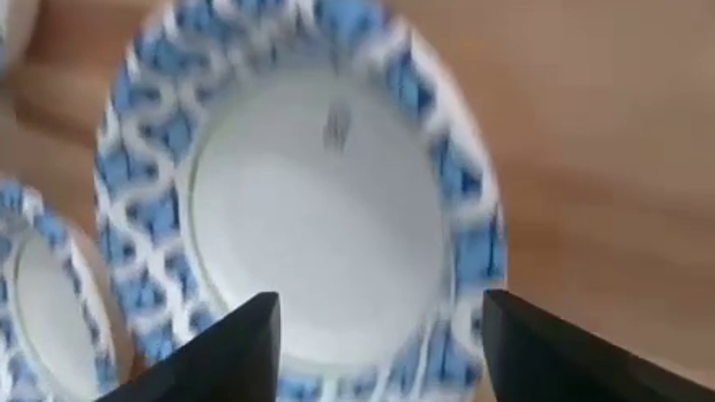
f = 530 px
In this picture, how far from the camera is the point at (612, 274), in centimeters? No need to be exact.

around 17 cm

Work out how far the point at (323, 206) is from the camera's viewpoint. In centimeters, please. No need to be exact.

around 22 cm

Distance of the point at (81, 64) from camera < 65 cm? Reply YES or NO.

YES

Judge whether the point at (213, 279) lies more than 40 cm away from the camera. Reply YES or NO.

NO

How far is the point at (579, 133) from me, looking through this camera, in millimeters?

around 172 mm

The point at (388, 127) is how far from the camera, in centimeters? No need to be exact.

around 20 cm

